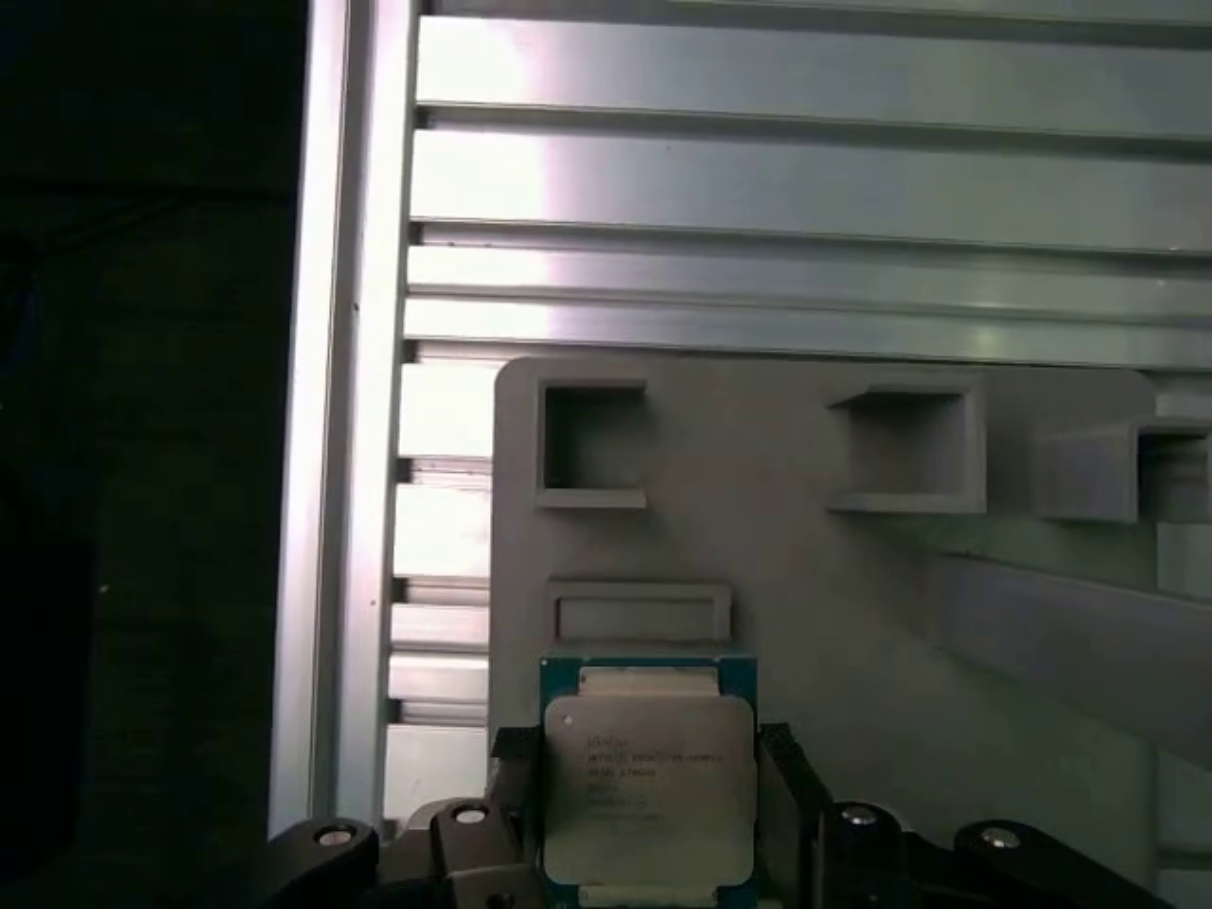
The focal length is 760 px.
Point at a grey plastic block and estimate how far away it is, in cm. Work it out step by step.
Location: (1129, 472)
Edge pixels: (1122, 423), (1122, 521)
Size in the image = 521 − 423 = 98 px
Real size ≈ 2.7 cm
Depth = focal length × real size ÷ size in the image = 760 × 2.7 ÷ 98 = 20.9 cm
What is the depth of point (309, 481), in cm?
24.9
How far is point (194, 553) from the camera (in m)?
1.084
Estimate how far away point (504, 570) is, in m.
0.243
